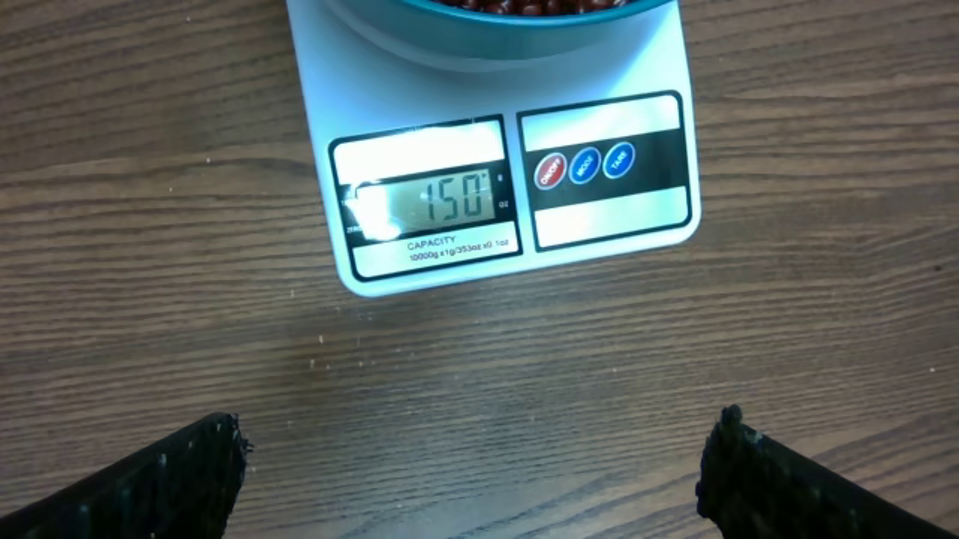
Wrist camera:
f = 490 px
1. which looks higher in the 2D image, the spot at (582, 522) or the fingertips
In the 2D image, the fingertips appear higher than the spot at (582, 522).
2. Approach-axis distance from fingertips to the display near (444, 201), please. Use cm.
It's 11.3 cm.
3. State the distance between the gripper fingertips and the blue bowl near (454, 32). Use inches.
I'd put it at 3.9 in.
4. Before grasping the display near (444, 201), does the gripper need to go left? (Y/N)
Y
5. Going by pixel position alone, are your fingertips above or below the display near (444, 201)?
In the photo, the fingertips are below the display near (444, 201).
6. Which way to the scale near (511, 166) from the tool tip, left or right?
I'd say right.
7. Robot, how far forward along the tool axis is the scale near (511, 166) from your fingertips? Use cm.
12.0 cm forward.
